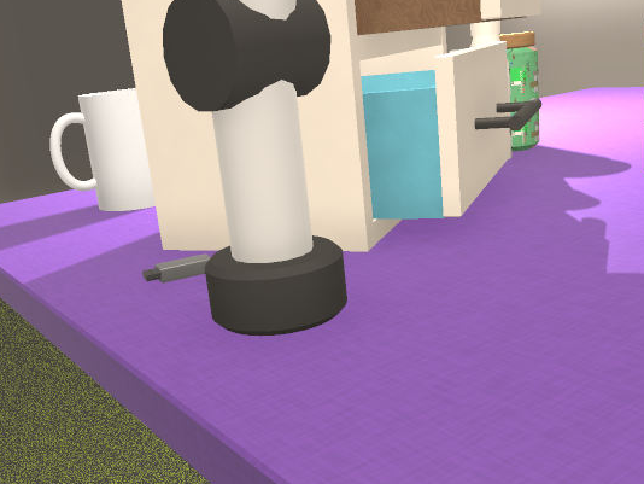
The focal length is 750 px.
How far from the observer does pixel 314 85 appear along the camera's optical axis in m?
0.388

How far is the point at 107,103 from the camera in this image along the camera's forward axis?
2.350 ft

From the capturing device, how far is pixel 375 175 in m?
0.523

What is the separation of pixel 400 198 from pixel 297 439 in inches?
10.74

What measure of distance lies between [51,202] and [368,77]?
381 mm

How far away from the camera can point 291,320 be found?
1.231ft

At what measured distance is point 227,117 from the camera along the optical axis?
0.368 metres

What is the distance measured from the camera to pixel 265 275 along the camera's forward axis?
0.370 meters

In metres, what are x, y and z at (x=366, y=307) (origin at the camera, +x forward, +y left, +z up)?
(0.407, -0.024, -0.035)

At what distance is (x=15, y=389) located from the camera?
269.6 centimetres

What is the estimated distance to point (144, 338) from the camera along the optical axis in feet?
1.295

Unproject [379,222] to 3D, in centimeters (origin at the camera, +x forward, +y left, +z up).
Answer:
(53.7, -4.1, 1.4)

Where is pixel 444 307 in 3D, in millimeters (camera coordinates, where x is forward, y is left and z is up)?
(395, -64, -34)

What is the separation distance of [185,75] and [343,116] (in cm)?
14.9

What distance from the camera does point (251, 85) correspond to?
1.159ft
